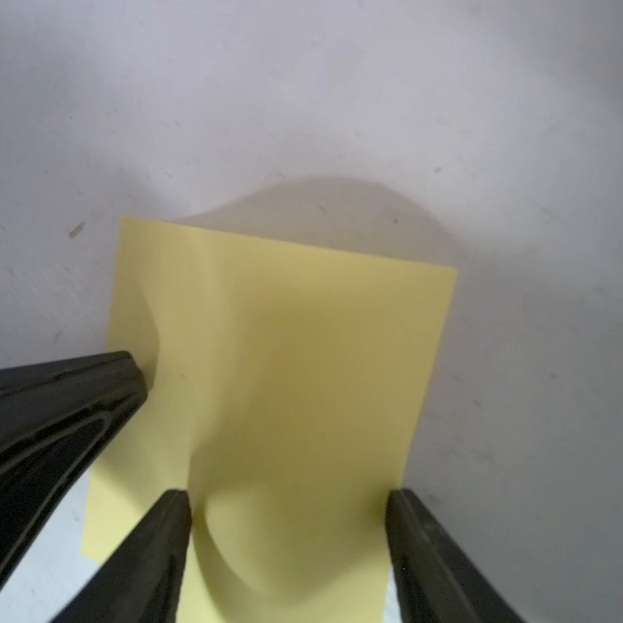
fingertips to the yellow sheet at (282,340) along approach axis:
0.012 m
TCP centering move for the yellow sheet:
left 0.002 m, up 0.042 m
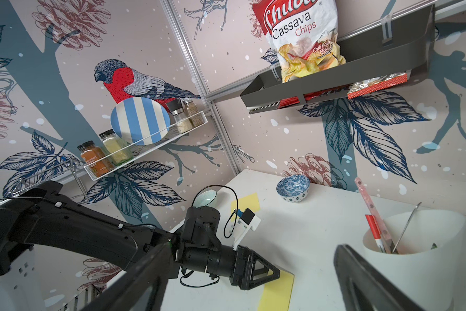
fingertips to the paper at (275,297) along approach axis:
0.150 m
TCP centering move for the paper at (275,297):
right 0.051 m, down 0.347 m
